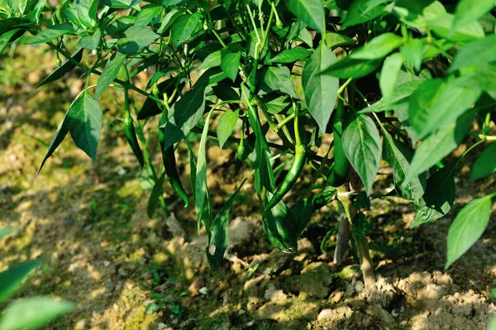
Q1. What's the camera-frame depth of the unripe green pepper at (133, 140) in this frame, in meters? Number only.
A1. 0.978

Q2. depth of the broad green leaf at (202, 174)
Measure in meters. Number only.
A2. 0.894

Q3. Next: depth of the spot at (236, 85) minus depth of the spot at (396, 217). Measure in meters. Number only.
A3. -0.412

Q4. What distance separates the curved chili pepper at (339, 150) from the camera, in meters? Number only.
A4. 0.914

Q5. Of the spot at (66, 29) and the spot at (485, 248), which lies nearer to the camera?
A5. spot at (66, 29)

